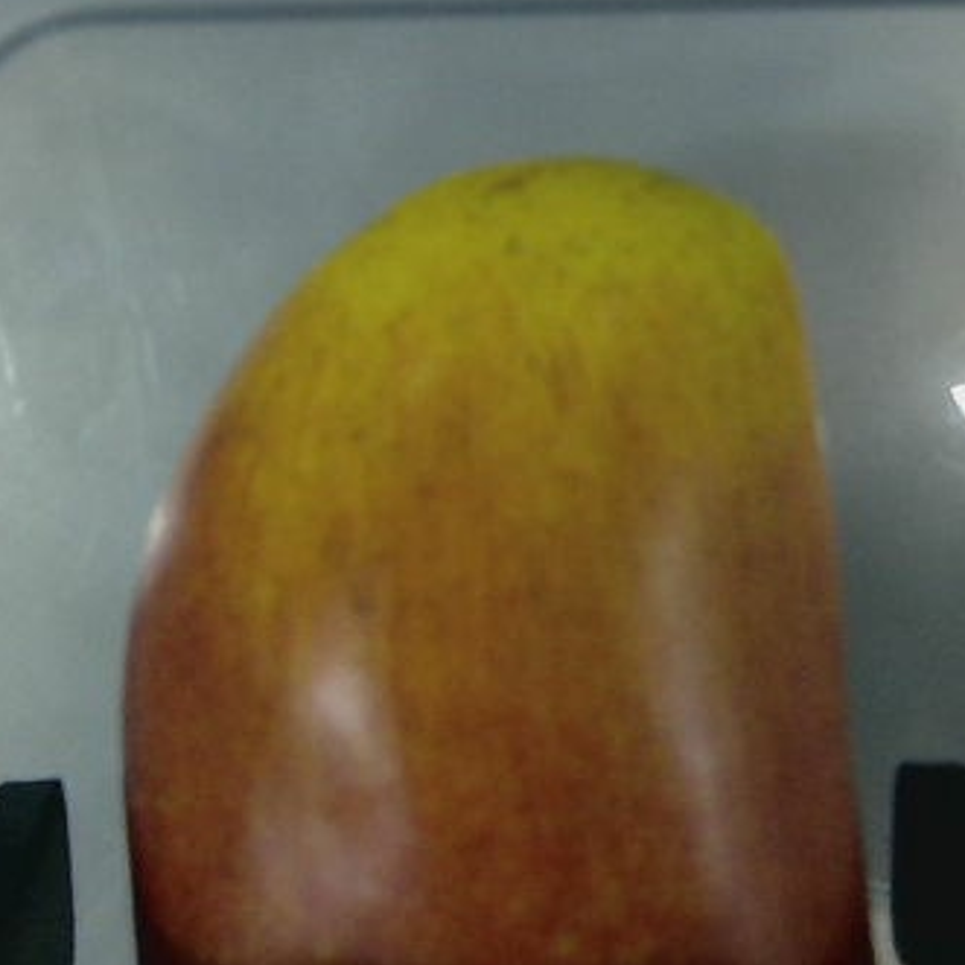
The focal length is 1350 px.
Say whether the glossy mango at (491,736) is less than 12 cm from the pincer tips. True or false? true
